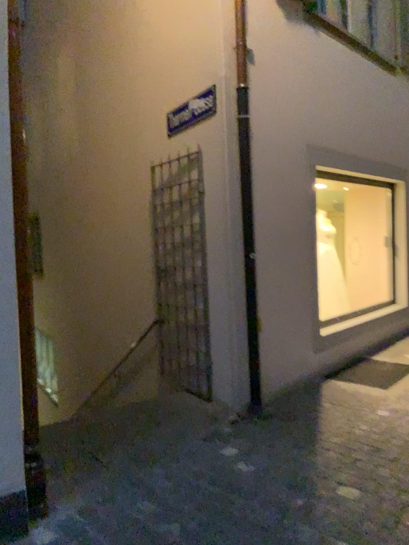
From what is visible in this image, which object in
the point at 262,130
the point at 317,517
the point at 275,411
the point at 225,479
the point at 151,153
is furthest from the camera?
the point at 151,153

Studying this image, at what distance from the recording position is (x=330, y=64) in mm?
4727

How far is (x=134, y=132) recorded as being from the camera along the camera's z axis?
4.70 meters

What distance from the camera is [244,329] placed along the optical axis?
358 centimetres

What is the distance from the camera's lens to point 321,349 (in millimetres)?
4754

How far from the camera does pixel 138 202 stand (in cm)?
495

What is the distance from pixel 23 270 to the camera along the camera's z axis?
2.30m

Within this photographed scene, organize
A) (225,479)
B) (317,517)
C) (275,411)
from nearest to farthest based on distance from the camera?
(317,517) → (225,479) → (275,411)

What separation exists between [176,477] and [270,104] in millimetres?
3025

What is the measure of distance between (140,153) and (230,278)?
188 cm

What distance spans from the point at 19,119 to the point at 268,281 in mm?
2390

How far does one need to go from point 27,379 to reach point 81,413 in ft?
5.33

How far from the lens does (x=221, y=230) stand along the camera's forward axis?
358 centimetres

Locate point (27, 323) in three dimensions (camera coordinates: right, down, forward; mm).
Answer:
(-891, 289, 2305)

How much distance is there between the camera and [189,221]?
398 cm

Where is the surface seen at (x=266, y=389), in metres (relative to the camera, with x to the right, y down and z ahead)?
(0.55, 1.08, 3.99)

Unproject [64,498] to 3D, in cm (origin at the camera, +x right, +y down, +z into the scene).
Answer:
(-75, 124, 244)

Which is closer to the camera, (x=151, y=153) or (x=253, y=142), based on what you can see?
(x=253, y=142)

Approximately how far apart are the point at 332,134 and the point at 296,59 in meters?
0.88

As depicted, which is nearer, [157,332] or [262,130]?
[262,130]

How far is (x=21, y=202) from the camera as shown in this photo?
7.45 ft

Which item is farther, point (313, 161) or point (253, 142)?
point (313, 161)

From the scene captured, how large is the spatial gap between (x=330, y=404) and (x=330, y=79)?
3.26m
